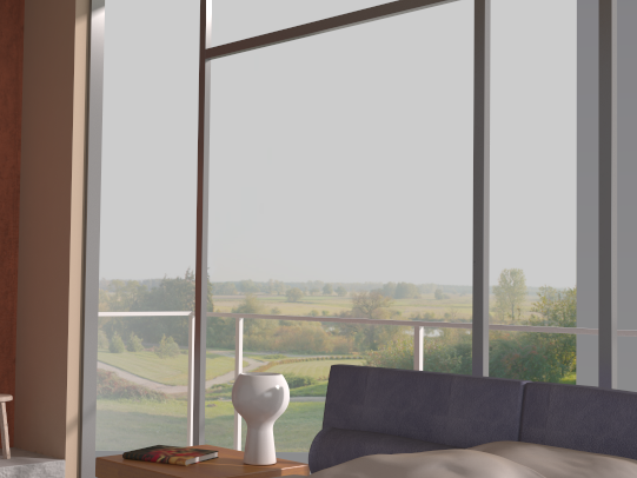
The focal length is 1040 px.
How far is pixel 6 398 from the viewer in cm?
570

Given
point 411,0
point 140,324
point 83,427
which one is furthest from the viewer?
point 140,324

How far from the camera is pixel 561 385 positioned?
3195 millimetres

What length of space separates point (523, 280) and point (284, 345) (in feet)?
18.0

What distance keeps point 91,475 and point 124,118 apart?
17560 mm

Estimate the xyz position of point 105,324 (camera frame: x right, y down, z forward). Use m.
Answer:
(-4.61, 1.85, 22.39)

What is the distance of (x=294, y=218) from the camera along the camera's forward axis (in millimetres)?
22896

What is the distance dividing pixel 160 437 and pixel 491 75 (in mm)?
10785

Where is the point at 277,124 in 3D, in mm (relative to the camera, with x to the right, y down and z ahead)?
(-910, -2525, 22953)

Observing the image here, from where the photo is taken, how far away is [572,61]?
77.6 feet

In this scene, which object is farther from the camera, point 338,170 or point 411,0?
point 338,170

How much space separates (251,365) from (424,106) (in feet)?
22.5

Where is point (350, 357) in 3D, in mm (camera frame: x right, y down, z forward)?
(689, 2585, 22875)

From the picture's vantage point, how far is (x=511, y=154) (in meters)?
23.4

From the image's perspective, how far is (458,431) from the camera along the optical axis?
3.41 meters

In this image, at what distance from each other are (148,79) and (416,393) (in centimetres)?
1999

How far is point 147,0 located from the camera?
22.8m

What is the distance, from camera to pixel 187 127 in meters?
22.8

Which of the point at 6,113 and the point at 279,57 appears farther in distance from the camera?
the point at 279,57

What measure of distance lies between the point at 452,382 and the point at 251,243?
19.4 m

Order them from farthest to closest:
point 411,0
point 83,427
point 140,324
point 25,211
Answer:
point 140,324 > point 25,211 > point 83,427 > point 411,0

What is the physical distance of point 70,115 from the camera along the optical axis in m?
5.81
